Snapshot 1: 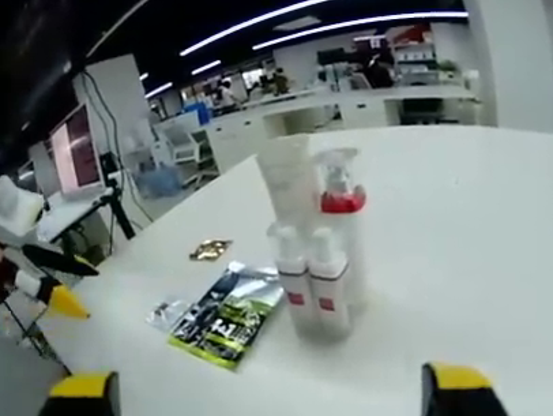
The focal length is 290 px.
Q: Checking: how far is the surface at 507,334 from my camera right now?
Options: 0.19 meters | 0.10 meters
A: 0.19 meters
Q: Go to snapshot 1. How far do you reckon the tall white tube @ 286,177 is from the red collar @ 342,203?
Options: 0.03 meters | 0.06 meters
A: 0.06 meters
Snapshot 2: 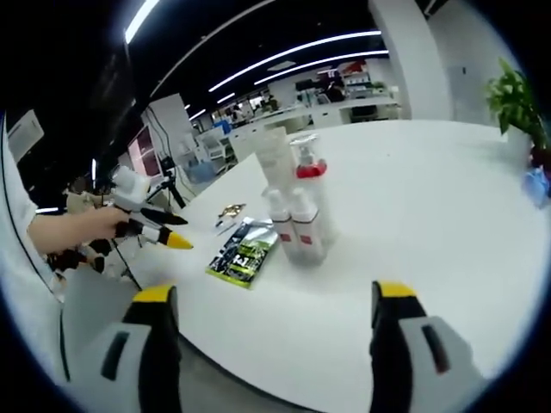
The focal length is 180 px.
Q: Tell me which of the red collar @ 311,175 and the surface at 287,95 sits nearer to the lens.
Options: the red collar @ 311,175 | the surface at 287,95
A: the red collar @ 311,175
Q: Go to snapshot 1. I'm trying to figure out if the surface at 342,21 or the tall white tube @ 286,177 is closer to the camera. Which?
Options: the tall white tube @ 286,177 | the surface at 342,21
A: the tall white tube @ 286,177
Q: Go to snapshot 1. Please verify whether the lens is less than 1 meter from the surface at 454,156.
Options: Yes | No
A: Yes
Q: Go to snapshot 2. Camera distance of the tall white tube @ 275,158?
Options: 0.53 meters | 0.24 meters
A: 0.24 meters
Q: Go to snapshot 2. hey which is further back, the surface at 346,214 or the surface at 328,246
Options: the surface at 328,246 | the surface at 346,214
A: the surface at 346,214
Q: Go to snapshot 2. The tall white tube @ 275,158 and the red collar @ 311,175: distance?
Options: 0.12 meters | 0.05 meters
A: 0.05 meters
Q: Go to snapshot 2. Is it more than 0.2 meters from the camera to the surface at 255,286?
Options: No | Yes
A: Yes
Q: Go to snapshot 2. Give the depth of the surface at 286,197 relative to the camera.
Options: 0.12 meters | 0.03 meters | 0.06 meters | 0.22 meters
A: 0.22 meters
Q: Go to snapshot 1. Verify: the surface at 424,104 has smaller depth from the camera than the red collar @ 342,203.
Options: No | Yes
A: No
